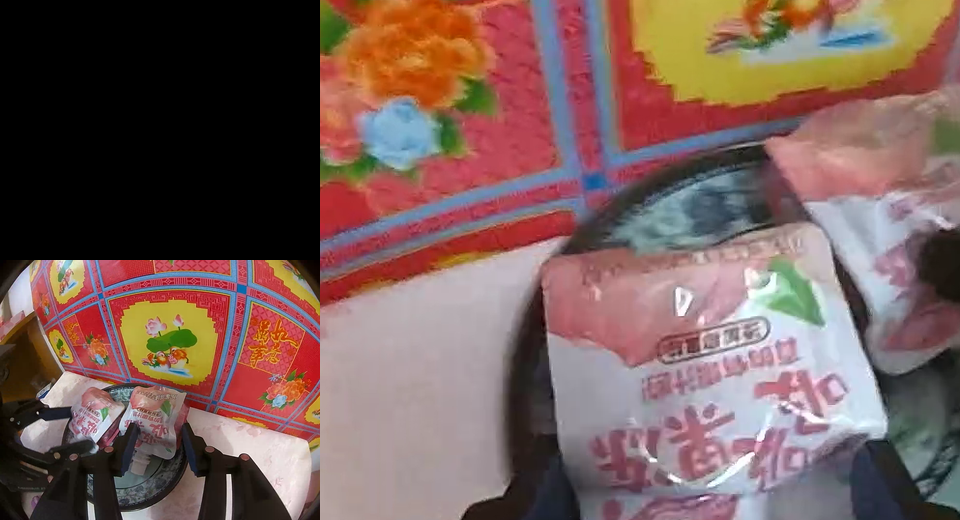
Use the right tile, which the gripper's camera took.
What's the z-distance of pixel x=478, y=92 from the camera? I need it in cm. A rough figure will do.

The camera is 16cm from pixel x=478, y=92.

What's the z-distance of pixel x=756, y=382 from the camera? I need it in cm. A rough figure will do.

The camera is 12cm from pixel x=756, y=382.

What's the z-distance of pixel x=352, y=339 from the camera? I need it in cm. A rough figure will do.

The camera is 17cm from pixel x=352, y=339.

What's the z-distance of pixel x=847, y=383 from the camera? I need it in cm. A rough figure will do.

The camera is 12cm from pixel x=847, y=383.

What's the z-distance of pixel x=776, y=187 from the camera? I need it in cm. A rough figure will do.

The camera is 17cm from pixel x=776, y=187.

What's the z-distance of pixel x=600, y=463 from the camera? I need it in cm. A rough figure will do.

The camera is 11cm from pixel x=600, y=463.

